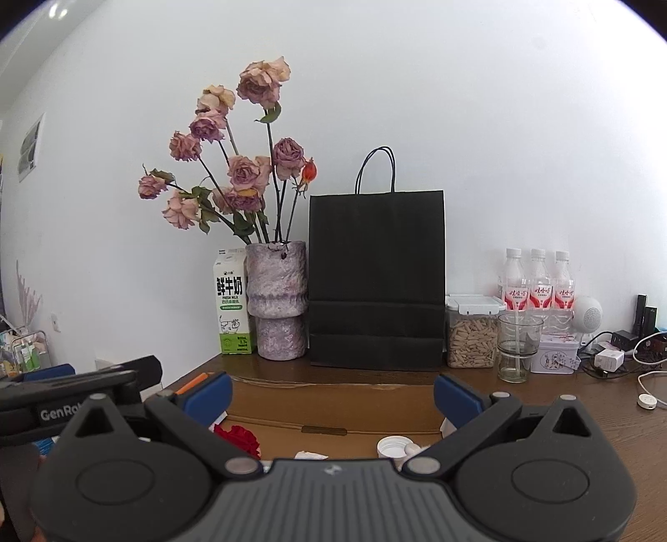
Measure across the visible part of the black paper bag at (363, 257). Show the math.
True size ≈ 24.6 cm
Edges: (309, 257), (444, 258)
Apparent size = √((444 − 309)² + (258 − 257)²) = 135 px
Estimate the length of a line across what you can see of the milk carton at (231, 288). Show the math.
True size ≈ 23.3 cm
Edges: (227, 249), (238, 353)
Apparent size = √((238 − 227)² + (353 − 249)²) = 105 px
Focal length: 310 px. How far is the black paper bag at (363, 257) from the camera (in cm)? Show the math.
Distance from the camera = focal length × true size ÷ apparent size = 310 × 24.6 ÷ 135 = 56.5 cm
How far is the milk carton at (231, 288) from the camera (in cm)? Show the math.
Distance from the camera = focal length × true size ÷ apparent size = 310 × 23.3 ÷ 105 = 68.8 cm
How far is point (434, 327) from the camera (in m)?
0.54
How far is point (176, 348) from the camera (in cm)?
84.3
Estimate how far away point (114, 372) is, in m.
0.13
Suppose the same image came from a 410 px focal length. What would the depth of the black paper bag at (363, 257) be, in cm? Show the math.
Distance from the camera = focal length × true size ÷ apparent size = 410 × 24.6 ÷ 135 = 74.7 cm
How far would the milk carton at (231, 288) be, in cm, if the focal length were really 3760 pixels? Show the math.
Distance from the camera = focal length × true size ÷ apparent size = 3760 × 23.3 ÷ 105 = 834.4 cm
